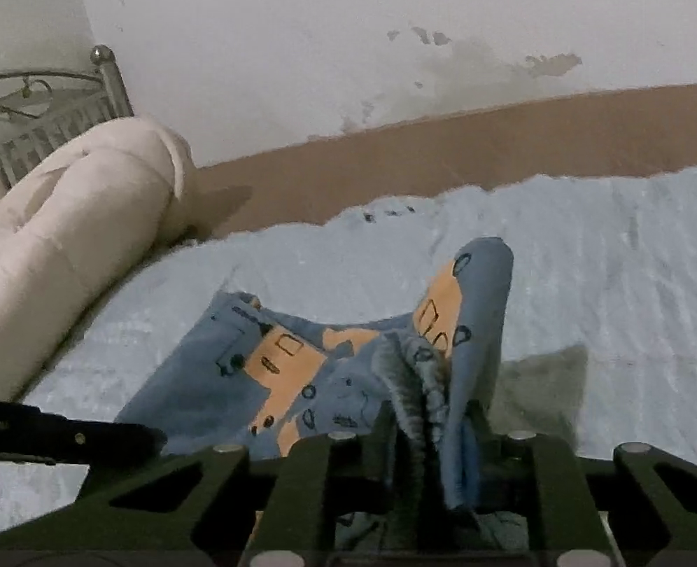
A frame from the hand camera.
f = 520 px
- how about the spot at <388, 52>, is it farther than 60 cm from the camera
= Yes
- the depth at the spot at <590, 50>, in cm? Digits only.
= 107.9
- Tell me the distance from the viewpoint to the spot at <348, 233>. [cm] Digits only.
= 61.5
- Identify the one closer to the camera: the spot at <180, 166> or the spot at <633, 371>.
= spot at <633, 371>
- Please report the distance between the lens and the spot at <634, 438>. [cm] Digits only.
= 23.2
